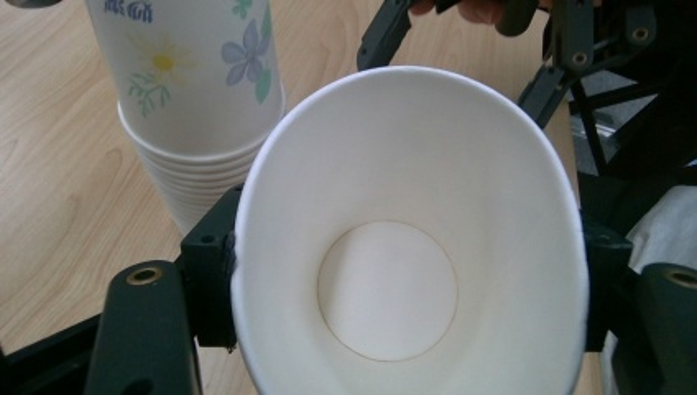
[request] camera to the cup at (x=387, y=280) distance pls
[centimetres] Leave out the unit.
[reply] 11.6
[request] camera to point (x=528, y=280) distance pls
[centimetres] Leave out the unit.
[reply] 7.8
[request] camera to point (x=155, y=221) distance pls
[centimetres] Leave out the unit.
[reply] 22.8
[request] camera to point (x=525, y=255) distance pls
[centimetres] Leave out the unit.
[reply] 8.0
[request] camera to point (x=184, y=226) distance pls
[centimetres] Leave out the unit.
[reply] 20.5
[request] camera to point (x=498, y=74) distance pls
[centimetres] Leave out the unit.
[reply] 36.6
